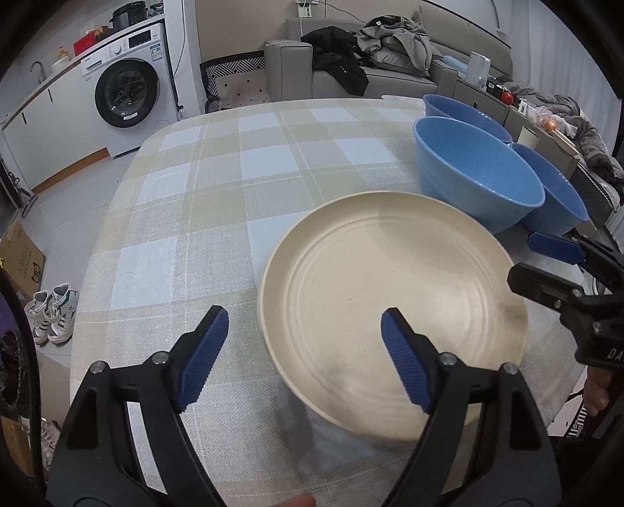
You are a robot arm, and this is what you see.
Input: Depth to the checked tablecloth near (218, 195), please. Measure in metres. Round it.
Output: Roughly 0.31 metres
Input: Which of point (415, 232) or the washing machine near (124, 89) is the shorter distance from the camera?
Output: Point (415, 232)
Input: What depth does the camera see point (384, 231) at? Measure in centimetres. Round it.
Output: Roughly 25 centimetres
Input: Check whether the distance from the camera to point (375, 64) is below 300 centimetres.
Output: Yes
